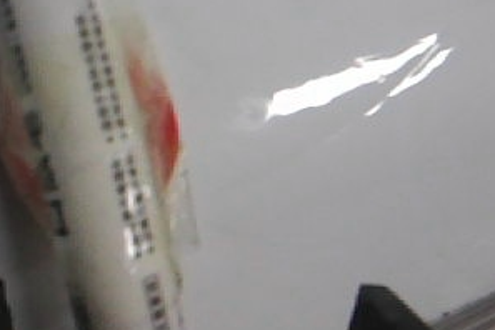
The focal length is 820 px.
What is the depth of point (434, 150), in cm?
17.8
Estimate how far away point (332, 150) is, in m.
0.165
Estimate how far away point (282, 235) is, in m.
0.160
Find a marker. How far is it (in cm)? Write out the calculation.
Location: (74, 102)
Opposite edges: (29, 144), (141, 118)
Apparent size = √((141 − 29)² + (144 − 118)²) = 115 px
Real size ≈ 1.5 cm
Distance from the camera = focal length × real size / apparent size = 820 × 1.5 / 115 = 10.7 cm
